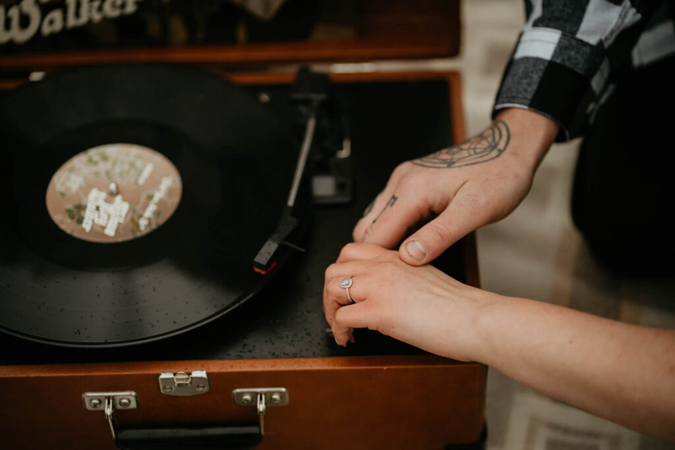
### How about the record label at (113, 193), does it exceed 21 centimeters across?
Nope.

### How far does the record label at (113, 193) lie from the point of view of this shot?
631 millimeters.

